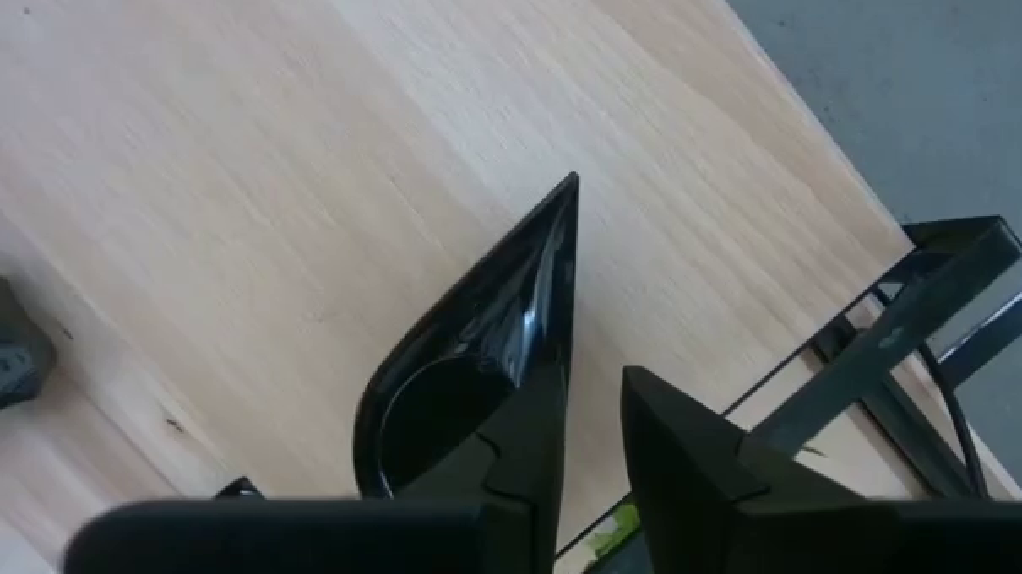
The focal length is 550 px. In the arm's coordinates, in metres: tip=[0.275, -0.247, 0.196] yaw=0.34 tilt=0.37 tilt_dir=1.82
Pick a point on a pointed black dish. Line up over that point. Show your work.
Pointed black dish: at (490, 338)
Spot straight below the gripper: (570, 356)
Error right in the image ≈ -0.021 m
Error up in the image ≈ 0.006 m
Image right, in the arm's axes = (cos(yaw), sin(yaw)) = (cos(0.34), sin(0.34)) = (0.943, 0.333)
Image up, in the arm's axes = (-sin(yaw), cos(yaw)) = (-0.333, 0.943)
Move = error right × image right + error up × image up = -0.021 × (0.943, 0.333) + 0.006 × (-0.333, 0.943) = (-0.022, -0.001) m
Goal = tip + move = (0.275, -0.247) + (-0.022, -0.001) = (0.253, -0.248) m
Distance to move = √((-0.022)² + (-0.001)²) = 0.022 m
Lined up to begin with (within 0.02 m)? 0.022 ≥ 0.02, so no
